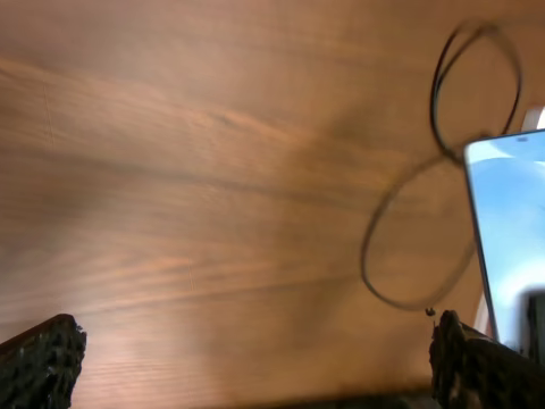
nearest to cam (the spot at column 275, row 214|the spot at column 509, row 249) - the spot at column 509, row 249
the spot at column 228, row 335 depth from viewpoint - 44.8 centimetres
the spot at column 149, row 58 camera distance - 33.9 centimetres
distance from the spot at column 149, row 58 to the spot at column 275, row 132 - 14.9 centimetres
